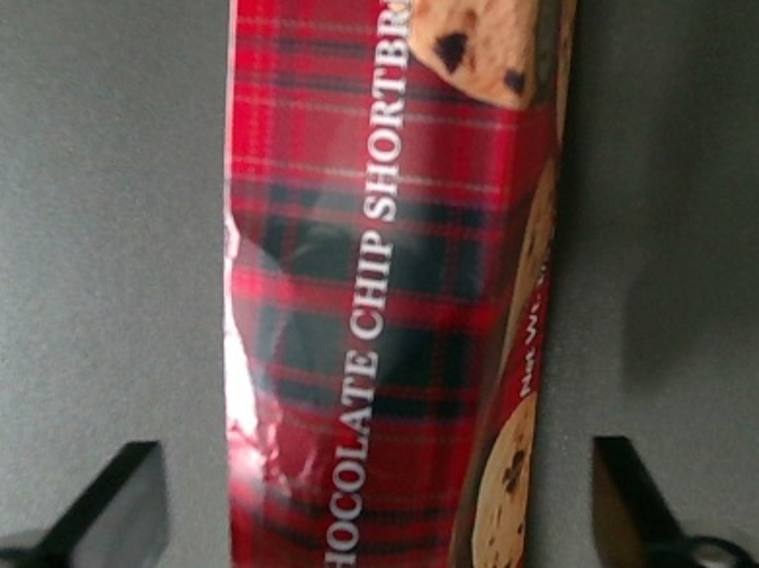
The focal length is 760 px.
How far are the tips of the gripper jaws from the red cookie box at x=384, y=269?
7.7 centimeters

